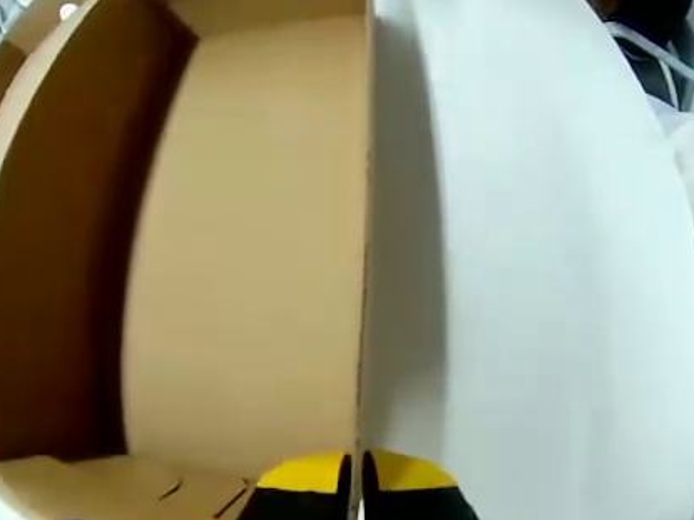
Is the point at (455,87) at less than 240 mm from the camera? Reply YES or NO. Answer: YES
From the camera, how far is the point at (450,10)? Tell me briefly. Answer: The depth is 205 mm.
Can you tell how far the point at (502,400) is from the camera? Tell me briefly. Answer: 137 mm.
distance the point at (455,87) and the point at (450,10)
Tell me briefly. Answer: Looks like 88 mm.
